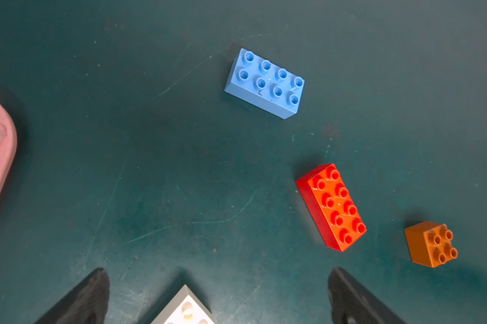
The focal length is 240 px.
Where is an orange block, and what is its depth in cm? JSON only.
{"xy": [429, 237], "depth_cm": 22.1}
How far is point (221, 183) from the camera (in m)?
0.193
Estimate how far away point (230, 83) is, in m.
0.192
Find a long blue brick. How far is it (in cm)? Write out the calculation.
Pixel: (262, 83)
Endpoints: (231, 68), (300, 100)
Span in the image = sqrt((300 - 231)^2 + (100 - 68)^2) = 76 px
Actual span: about 6.4 cm
Distance = focal length * actual span / span in the image = 240 * 6.4 / 76 = 20.2 cm
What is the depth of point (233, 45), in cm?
21.4
